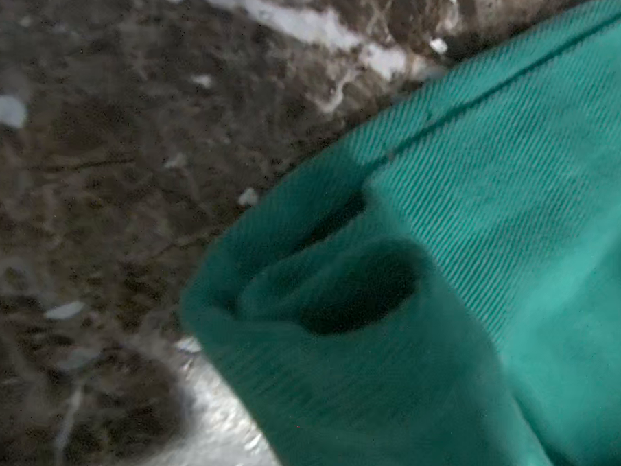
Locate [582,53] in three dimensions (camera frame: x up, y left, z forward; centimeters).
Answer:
(5.0, -8.1, 12.9)

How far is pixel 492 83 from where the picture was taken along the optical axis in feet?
0.403

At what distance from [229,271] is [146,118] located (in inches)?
1.31

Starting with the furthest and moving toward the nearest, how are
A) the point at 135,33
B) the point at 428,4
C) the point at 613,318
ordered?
the point at 613,318 > the point at 428,4 > the point at 135,33

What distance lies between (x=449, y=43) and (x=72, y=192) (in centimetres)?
9.4

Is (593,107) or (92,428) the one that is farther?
(593,107)

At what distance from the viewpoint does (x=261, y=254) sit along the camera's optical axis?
109 mm

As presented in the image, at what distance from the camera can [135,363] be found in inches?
4.15

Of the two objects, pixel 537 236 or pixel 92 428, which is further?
pixel 537 236

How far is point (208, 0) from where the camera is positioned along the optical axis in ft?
0.323

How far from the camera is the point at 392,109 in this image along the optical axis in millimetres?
116

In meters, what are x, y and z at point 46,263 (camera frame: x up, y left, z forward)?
(-0.006, 0.049, 0.096)

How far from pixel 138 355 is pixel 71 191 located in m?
0.035

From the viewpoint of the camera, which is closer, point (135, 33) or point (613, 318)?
point (135, 33)

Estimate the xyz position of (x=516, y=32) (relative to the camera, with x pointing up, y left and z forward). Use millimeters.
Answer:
(54, -59, 128)

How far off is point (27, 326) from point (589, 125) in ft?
0.488

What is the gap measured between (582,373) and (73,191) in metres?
0.153

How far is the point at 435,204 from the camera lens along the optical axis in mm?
118

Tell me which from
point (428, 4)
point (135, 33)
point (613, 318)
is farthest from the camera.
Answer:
point (613, 318)

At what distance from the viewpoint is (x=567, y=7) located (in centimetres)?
13.4

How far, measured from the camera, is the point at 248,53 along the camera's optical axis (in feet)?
0.338

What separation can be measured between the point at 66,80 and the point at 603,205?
0.460 feet

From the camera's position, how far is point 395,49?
115 mm
